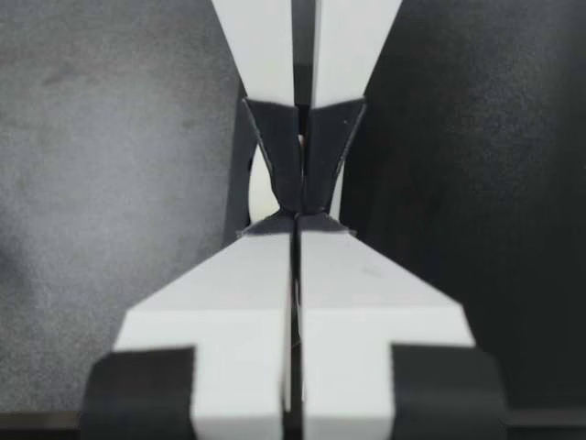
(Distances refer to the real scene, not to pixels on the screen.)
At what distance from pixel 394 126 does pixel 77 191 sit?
20.4 cm

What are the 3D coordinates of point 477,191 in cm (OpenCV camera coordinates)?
(10.8, -2.2, 33.6)

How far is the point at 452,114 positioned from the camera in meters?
0.344

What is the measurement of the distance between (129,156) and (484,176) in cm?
21.9

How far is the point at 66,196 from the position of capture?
1.233ft

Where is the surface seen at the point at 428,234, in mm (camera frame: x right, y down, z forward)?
(80, 3, 338)

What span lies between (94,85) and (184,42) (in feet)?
0.215

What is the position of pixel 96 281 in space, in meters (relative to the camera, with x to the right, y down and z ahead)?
(-0.121, 0.033, 0.366)

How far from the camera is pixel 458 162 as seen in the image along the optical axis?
340 mm

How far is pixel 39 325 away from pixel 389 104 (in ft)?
0.843

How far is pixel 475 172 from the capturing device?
33.8 cm

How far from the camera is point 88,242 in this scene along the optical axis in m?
0.370

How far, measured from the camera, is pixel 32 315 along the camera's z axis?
14.51 inches

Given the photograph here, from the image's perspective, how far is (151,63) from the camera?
380mm

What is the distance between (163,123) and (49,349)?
159mm

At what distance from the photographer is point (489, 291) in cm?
32.9

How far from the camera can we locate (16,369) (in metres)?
0.365

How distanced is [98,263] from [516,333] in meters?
0.253
